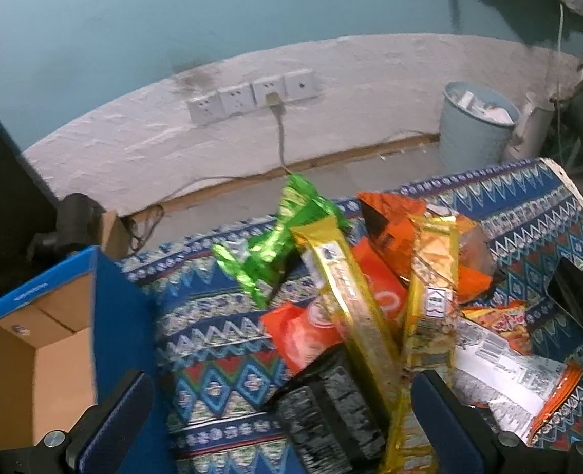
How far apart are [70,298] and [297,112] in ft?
2.455

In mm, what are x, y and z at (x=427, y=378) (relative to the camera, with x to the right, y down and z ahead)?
(47, 46, 92)

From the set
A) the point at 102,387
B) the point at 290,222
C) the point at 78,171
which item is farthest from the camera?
the point at 78,171

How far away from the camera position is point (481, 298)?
1.000 ft

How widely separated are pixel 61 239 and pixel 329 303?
771 millimetres

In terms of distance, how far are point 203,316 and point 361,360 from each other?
0.528 ft

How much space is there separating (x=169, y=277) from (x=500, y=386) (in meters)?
0.353

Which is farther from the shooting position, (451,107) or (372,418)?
(451,107)

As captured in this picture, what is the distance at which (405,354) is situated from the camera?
0.680 feet

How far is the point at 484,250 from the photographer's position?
242 mm

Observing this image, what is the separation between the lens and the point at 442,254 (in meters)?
0.237

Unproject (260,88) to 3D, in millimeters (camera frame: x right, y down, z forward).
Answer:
(-77, -394, 765)

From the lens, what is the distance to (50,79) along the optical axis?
1.780 ft

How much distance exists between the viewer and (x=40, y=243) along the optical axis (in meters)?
0.660

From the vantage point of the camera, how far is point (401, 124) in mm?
951

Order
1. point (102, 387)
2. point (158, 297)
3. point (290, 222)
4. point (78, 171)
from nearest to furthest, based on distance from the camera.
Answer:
point (102, 387), point (290, 222), point (158, 297), point (78, 171)

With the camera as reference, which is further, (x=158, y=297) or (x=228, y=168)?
(x=228, y=168)

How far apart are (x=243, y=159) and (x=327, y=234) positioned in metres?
0.715

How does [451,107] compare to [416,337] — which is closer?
[416,337]

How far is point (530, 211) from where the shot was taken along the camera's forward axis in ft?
1.179

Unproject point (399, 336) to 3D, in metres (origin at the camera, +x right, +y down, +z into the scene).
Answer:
(0.096, 0.085, 0.256)

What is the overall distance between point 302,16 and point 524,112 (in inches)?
30.89

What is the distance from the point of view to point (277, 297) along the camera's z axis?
323mm
